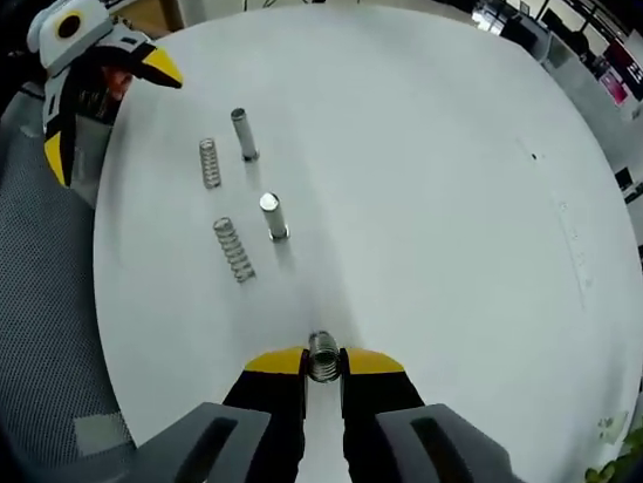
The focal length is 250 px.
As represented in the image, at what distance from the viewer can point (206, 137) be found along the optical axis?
0.223 m

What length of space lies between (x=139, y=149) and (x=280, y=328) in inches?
9.93

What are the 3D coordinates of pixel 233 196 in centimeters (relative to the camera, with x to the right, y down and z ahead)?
(-7.6, -3.9, 20.3)

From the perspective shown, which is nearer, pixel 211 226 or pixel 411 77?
pixel 211 226

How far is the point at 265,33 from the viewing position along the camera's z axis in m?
0.302

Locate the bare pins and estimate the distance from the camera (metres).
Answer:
(244, 134), 0.182 metres

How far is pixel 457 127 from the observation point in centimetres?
25.4

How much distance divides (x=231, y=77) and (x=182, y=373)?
1.097 feet

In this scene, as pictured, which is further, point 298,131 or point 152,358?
point 298,131

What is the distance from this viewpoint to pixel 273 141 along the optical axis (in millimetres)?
224

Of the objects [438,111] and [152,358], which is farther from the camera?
[438,111]

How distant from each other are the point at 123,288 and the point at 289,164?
0.639 feet

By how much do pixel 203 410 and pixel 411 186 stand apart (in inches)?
8.92

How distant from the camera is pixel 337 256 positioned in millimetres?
193

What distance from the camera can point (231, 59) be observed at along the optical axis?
10.73 inches

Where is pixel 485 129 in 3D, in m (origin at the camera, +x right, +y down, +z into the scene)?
(0.227, -0.154, 0.262)

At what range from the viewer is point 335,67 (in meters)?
0.272

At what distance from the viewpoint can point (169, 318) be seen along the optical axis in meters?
0.167
